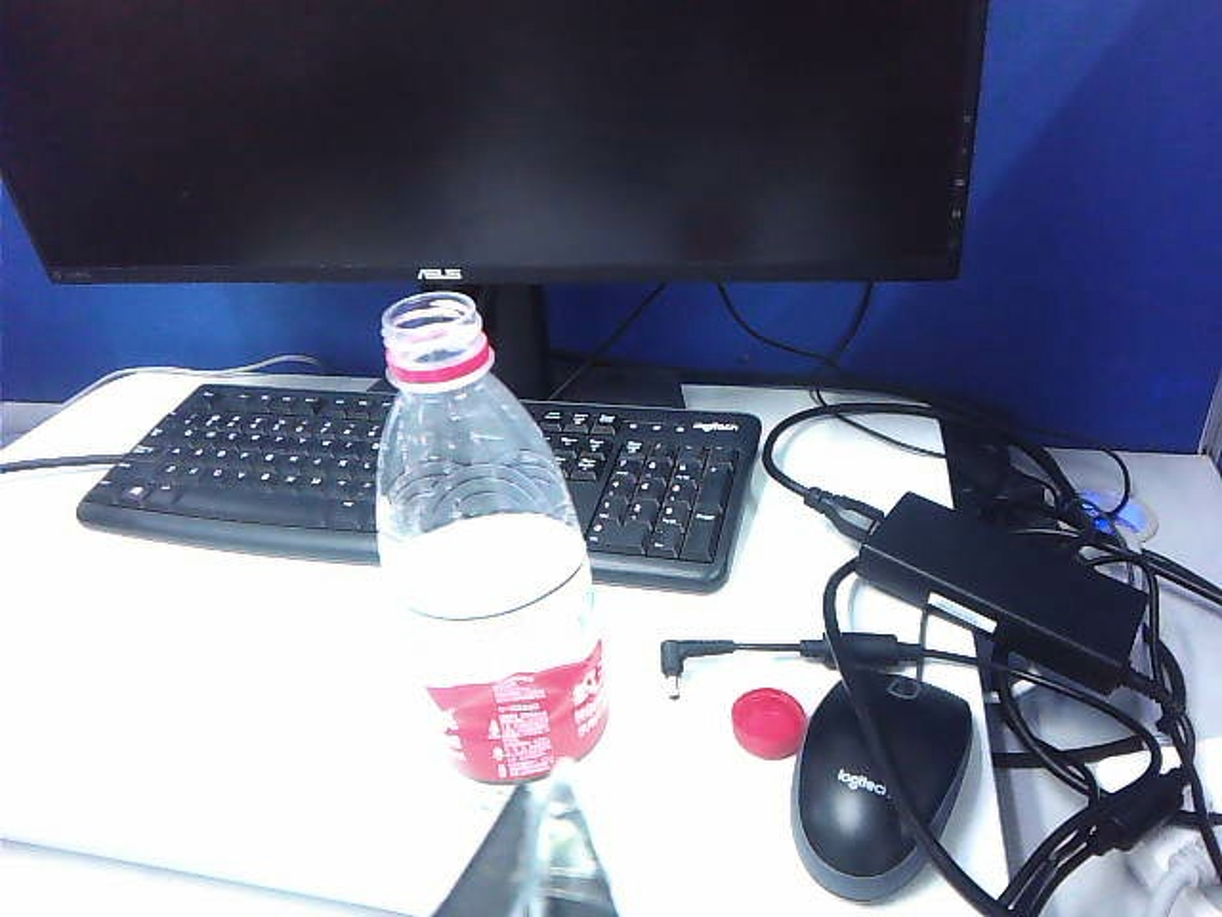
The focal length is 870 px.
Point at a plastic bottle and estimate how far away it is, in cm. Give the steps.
Pixel: (493, 575)
Edge pixels: (381, 556), (577, 515)
Span in the image = √((577 - 381)² + (556 - 515)²) = 200 px
Real span ≈ 6.8 cm
Distance = focal length · real span / span in the image = 870 · 6.8 / 200 = 29.6 cm
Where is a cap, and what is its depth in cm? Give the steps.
Pixel: (768, 723)
Edge pixels: (769, 688), (769, 759)
Span in the image = 759 - 688 = 71 px
Real span ≈ 3.3 cm
Distance = focal length · real span / span in the image = 870 · 3.3 / 71 = 40.4 cm
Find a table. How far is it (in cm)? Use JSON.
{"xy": [251, 652], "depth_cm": 47.7}
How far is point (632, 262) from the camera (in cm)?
51.8
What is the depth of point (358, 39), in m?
0.477
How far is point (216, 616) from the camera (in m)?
0.505
